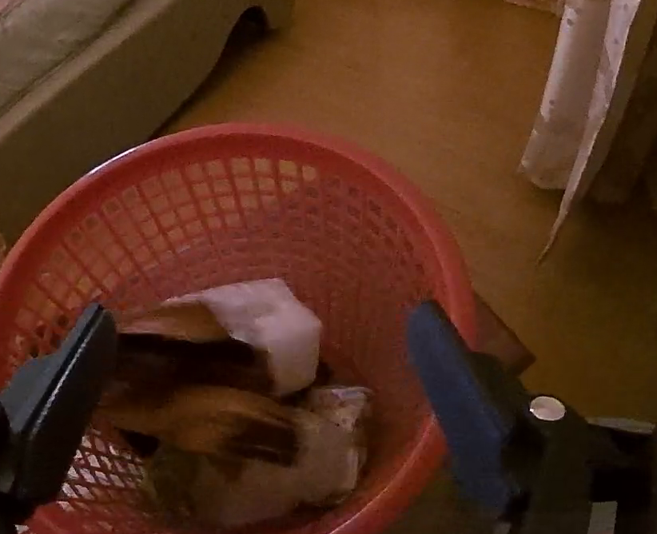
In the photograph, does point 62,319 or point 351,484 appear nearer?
point 62,319

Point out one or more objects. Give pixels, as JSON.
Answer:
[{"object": "brown crumpled wrapper", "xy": [220, 422]}]

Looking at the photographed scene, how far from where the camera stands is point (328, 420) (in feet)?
0.852

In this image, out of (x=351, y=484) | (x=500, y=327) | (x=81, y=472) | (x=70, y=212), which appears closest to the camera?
(x=81, y=472)

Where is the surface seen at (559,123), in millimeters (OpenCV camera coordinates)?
(360, -203, 674)

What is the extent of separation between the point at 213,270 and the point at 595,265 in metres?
0.714

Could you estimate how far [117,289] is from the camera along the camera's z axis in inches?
9.91

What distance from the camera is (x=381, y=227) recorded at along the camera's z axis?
21.6cm

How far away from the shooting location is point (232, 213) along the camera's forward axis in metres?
0.257

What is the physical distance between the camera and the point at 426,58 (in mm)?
1119

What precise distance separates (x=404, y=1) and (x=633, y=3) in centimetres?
103.2

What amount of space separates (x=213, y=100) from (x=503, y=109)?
0.678m

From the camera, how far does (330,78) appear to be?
111.0cm

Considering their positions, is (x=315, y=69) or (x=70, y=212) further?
(x=315, y=69)

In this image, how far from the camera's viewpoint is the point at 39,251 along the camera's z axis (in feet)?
0.685

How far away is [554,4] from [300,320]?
4.411ft

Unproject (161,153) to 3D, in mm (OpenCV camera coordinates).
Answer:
(-83, -56, 230)

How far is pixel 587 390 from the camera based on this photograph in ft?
2.137
